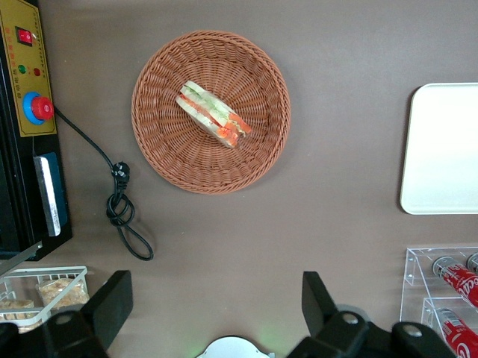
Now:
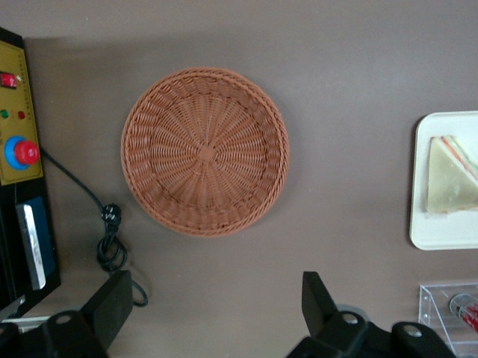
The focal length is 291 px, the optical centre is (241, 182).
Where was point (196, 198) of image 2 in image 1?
[200, 158]
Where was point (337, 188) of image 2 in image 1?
[334, 153]
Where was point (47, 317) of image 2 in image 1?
[60, 267]
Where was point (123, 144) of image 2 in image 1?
[134, 103]
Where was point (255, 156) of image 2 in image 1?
[258, 119]
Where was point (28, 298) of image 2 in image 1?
[45, 245]
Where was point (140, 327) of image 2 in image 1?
[146, 279]
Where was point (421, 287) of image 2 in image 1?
[408, 250]
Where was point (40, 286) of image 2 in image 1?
[56, 234]
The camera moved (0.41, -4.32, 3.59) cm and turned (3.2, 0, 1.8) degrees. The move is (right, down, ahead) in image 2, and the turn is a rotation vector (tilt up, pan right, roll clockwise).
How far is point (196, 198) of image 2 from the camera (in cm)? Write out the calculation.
Match in image 1: (200, 158)
Lens distortion: small
With the camera's turn undone = (200, 158) rotated by (-3.2, 0, -1.8) degrees = (200, 176)
Shift in y = 176 − 198 = -22 px
Pixels from centre = 176 − 182 = -6 px
Depth = (focal length × move down − pixels from centre × move ahead) / shift = (291 × (-4.32) − (-6) × 3.59) / (-22) = (-1257.12 − (-21.54)) / (-22) = -1235.58 / (-22) = 56.2 cm
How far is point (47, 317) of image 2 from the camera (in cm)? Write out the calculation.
Match in image 1: (60, 267)
Lens distortion: small
With the camera's turn undone = (60, 267) rotated by (-3.2, 0, -1.8) degrees = (60, 291)
Shift in y = 291 − 317 = -26 px
Pixels from centre = 291 − 182 = 109 px
Depth = (focal length × move down − pixels from centre × move ahead) / shift = (291 × (-4.32) − 109 × 3.59) / (-26) = (-1257.12 − 391.31) / (-26) = -1648.43 / (-26) = 63.4 cm
